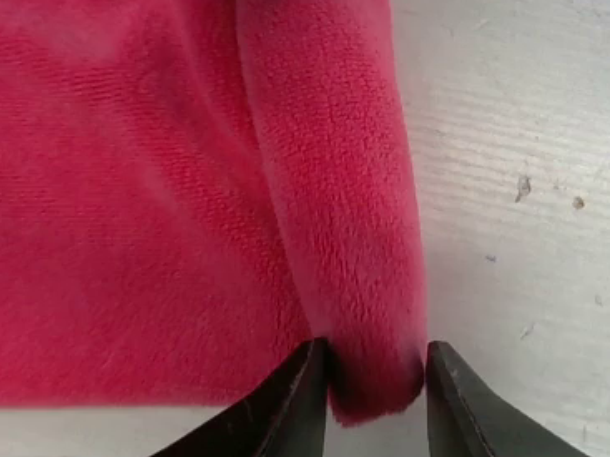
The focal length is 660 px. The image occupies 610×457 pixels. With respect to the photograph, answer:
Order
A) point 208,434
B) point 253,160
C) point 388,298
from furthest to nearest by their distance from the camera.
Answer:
point 253,160 → point 388,298 → point 208,434

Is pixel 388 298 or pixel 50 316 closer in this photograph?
pixel 388 298

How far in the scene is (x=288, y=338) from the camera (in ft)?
0.572

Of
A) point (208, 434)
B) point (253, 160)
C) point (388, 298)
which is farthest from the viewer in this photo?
point (253, 160)

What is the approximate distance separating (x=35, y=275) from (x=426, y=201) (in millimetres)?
109

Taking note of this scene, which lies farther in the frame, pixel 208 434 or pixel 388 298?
pixel 388 298

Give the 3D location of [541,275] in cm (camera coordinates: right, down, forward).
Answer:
(6.3, 1.2, 16.9)

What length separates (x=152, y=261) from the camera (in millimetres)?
183

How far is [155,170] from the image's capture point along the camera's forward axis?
18.1 cm

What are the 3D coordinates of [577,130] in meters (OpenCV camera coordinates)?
(0.072, -0.026, 0.168)

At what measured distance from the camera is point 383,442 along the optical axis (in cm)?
17.6

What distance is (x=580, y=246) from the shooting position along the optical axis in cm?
16.7

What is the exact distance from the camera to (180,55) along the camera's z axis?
0.178m

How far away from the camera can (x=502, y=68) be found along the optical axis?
0.564ft

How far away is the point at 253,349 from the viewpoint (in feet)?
0.580

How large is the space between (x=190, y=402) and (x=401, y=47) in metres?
0.112

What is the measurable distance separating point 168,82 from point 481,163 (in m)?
0.085

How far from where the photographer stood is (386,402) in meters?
0.156

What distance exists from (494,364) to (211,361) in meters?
0.077

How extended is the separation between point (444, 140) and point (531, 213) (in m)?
0.030

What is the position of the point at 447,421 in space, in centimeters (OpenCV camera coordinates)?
(2.5, 3.3, 10.9)

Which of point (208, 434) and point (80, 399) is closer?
point (208, 434)

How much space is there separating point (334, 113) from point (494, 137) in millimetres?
46
